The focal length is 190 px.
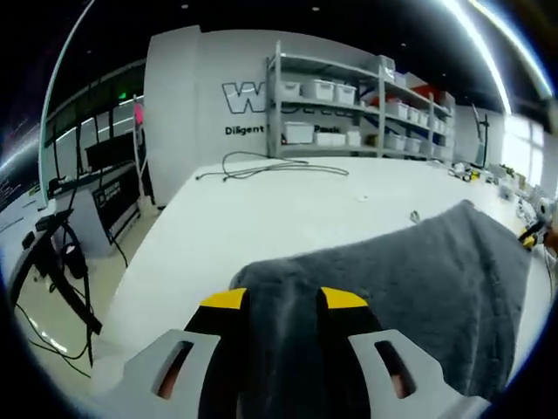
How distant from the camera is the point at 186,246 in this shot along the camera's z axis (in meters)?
0.250

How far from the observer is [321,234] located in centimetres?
28.1

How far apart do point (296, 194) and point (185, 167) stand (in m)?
2.271

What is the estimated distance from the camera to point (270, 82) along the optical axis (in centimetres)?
212.3

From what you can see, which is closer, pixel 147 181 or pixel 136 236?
pixel 136 236

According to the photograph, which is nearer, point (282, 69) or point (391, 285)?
point (391, 285)

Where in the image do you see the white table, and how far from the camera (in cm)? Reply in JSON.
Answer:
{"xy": [261, 205], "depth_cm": 38.5}

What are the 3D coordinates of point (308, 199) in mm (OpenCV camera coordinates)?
(60, -17, 413)

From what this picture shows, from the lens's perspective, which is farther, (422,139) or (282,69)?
(422,139)

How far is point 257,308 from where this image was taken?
141mm

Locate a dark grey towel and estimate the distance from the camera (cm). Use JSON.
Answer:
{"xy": [411, 279], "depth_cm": 16.5}

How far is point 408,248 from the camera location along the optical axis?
0.221 meters

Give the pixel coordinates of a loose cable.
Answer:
(261, 168)

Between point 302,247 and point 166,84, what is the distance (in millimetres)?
2648

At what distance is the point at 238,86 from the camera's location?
6.918 ft

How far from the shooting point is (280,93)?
1711 mm

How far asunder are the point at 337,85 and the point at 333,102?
250 mm

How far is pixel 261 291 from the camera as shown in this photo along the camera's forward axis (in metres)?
0.158

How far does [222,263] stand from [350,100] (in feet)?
7.820

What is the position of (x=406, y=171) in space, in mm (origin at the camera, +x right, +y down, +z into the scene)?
(620, -175, 744)
